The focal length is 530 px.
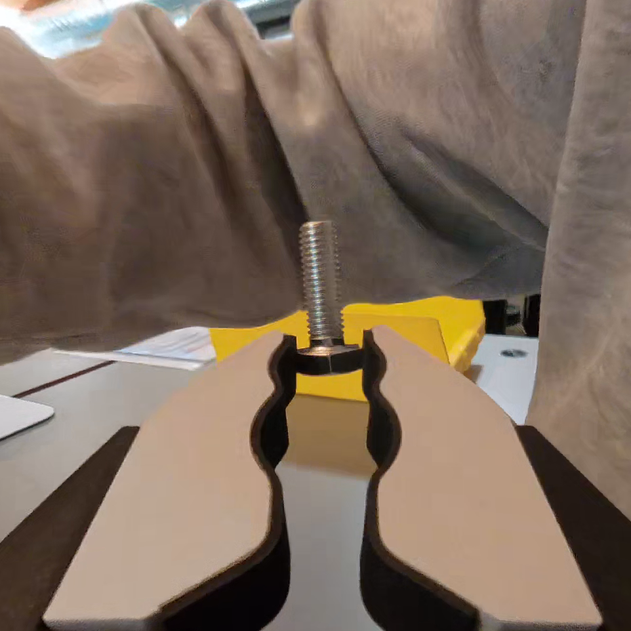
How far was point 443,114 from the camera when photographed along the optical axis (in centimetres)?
20.6

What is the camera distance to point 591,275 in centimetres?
16.4

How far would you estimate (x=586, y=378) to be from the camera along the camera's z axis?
16.3 centimetres

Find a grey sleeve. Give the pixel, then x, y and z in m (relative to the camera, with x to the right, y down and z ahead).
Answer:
[176,166], at (-0.056, -0.059, 0.227)

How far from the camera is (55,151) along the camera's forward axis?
0.190 m

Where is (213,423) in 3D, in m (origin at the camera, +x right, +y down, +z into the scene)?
(-0.018, 0.020, 0.094)

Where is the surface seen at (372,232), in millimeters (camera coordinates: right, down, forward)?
(28, -38, 257)

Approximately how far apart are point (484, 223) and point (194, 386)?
0.590 feet

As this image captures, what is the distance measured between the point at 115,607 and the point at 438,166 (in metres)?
0.201

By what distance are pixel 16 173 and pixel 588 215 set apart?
18.2 centimetres

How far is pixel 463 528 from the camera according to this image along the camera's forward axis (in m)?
0.072

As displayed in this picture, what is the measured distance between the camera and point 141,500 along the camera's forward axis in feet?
0.255

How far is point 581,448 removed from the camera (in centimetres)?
15.8

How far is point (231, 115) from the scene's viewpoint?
0.777ft

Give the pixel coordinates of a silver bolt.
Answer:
(317, 279)

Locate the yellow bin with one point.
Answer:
(414, 330)
